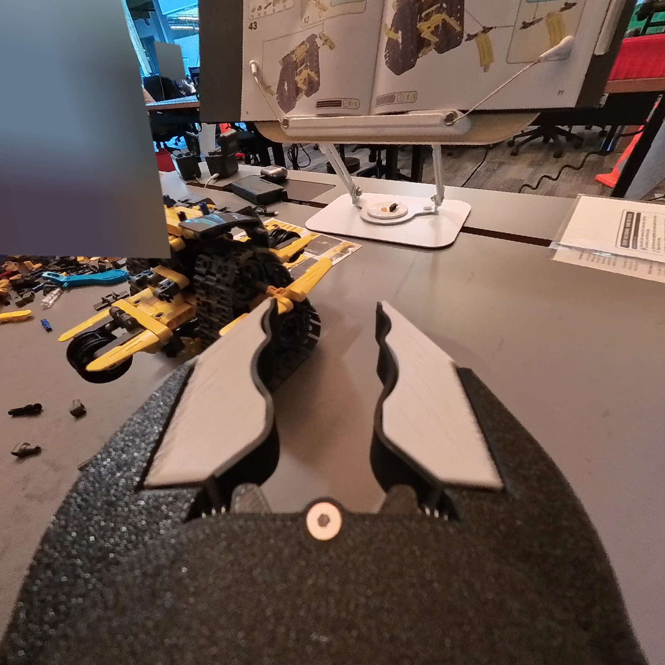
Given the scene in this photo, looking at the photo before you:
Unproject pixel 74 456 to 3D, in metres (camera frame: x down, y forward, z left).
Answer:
(0.089, 0.211, 0.183)

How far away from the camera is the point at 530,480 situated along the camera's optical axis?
0.063 meters

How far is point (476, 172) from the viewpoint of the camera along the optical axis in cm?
284.9

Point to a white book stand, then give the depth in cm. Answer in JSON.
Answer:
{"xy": [387, 222], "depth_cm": 43.7}

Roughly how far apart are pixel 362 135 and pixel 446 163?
3393mm

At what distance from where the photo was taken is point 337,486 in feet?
0.597

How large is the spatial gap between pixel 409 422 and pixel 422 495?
0.016 meters

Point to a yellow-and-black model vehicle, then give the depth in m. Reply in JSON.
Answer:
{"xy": [221, 283], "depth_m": 0.181}

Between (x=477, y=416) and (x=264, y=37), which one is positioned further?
(x=264, y=37)

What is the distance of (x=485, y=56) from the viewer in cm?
25.8

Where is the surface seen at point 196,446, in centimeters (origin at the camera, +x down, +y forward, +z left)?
(2.6, 6.8, 3.1)

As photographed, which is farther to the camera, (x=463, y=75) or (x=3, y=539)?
(x=463, y=75)

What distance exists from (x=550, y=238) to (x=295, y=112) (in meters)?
0.351

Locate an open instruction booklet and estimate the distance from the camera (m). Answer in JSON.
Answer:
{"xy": [398, 41], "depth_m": 0.280}

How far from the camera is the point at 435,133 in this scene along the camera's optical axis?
11.58 inches

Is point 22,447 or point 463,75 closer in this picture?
point 22,447

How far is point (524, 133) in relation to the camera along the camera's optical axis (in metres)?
3.402

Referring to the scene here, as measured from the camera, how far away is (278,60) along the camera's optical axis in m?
0.350

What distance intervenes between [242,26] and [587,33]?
36.4 cm

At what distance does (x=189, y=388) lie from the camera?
0.084 metres
